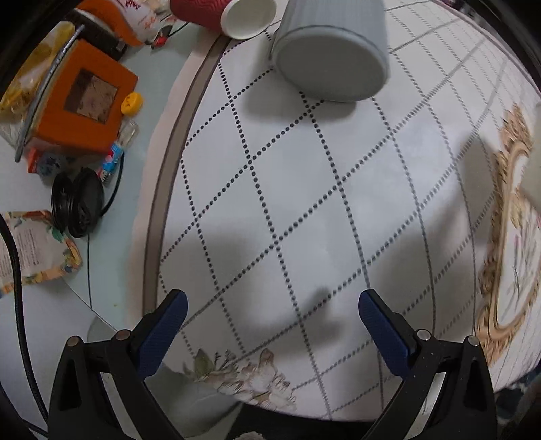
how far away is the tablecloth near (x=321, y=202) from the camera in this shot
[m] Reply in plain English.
Looks like 0.136 m.
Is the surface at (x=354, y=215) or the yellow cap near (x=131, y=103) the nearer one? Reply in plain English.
The surface at (x=354, y=215) is in front.
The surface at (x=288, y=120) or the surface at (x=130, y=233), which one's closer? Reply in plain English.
It looks like the surface at (x=288, y=120) is nearer.
